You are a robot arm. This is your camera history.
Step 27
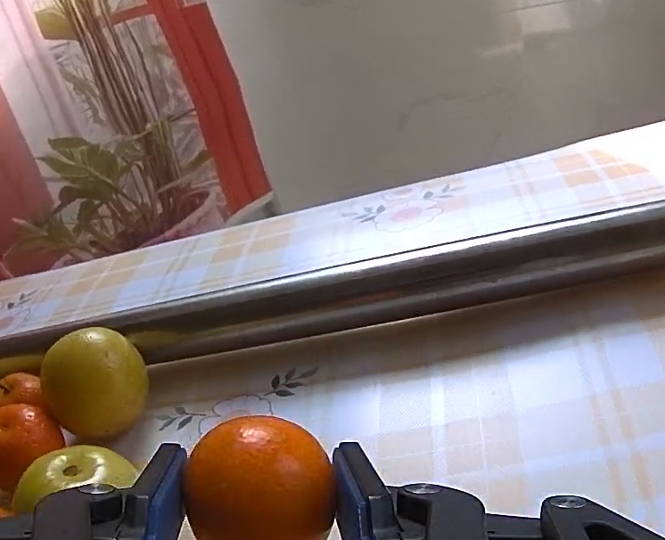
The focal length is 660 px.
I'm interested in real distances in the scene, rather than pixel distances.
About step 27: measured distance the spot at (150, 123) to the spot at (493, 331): 90 centimeters
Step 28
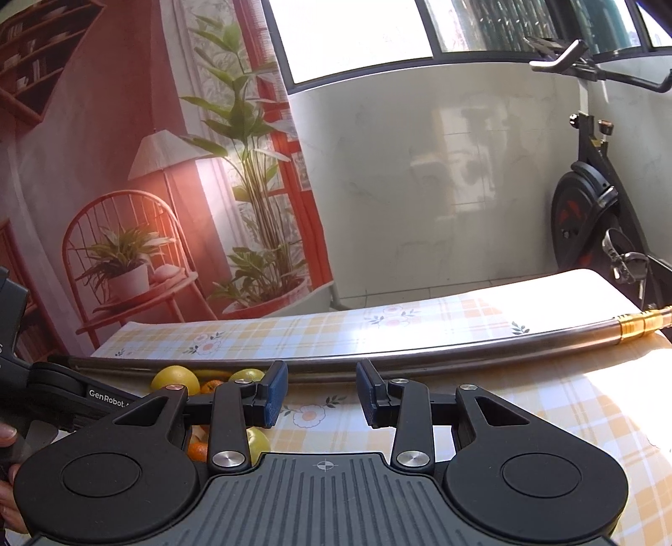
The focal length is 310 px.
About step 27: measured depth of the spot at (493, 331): 26 centimeters
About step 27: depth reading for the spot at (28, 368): 30 centimeters
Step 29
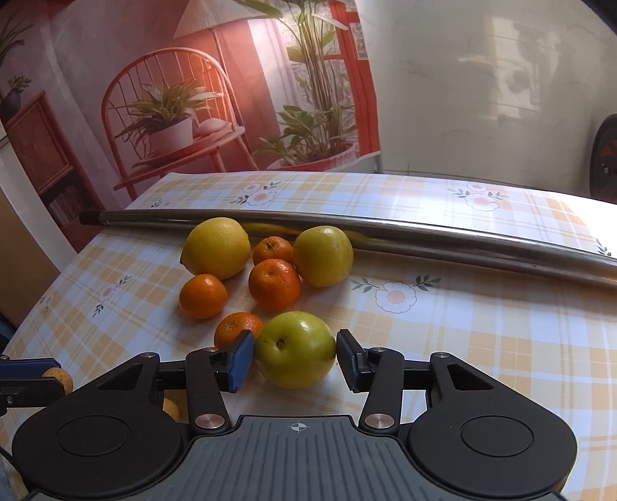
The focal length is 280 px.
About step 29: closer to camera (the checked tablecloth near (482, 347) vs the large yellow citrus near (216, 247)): the checked tablecloth
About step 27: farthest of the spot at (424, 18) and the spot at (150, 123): the spot at (424, 18)
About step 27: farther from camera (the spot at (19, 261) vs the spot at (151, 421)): the spot at (19, 261)
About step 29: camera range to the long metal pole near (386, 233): 22 centimeters
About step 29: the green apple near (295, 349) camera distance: 13 centimeters
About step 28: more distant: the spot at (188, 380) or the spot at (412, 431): the spot at (188, 380)
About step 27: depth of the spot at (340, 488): 12 centimeters
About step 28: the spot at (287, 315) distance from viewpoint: 117 centimeters
